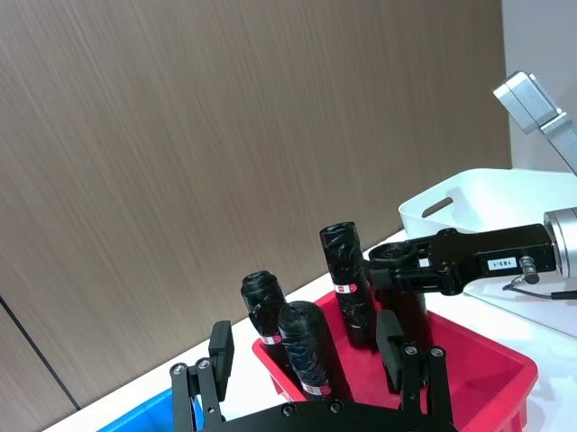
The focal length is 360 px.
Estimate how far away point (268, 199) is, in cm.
59.0
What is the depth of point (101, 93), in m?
0.457
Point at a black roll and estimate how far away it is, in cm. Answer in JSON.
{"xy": [307, 339], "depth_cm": 28.8}
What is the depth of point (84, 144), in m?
0.459
